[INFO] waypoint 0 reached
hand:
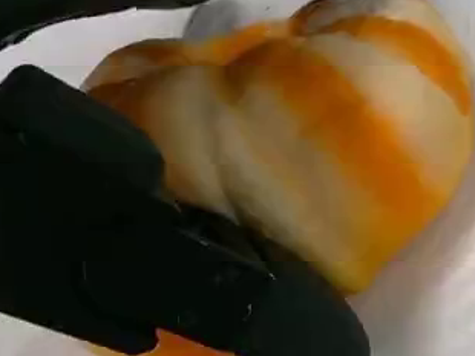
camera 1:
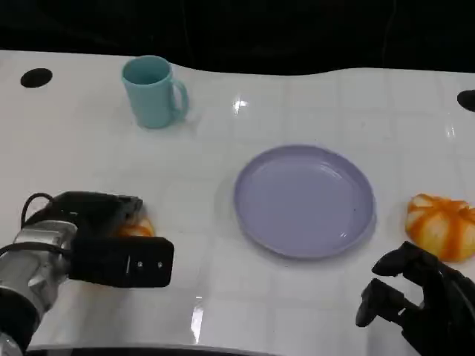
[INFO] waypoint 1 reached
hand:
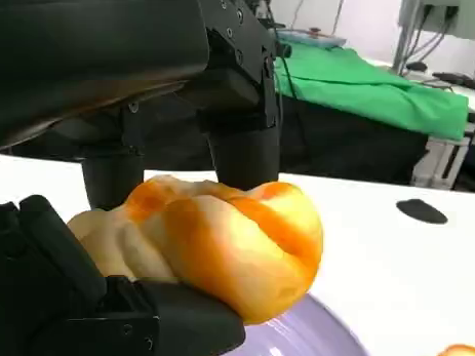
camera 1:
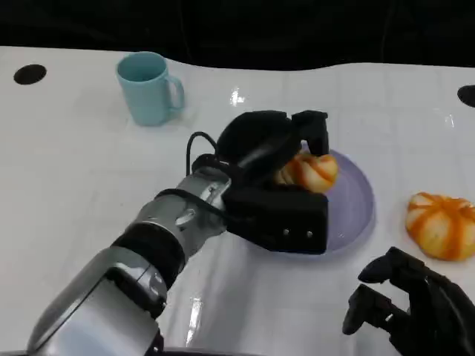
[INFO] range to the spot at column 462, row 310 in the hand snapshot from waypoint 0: 11.8 cm
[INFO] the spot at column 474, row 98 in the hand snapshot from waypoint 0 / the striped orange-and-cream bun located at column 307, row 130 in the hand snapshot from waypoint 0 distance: 5.3 cm
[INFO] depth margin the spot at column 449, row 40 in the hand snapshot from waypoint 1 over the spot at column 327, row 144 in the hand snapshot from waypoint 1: 116.9 cm
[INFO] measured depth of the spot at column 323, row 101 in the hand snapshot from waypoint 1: 70.7 cm
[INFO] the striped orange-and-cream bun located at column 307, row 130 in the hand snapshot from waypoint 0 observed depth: 11.6 cm
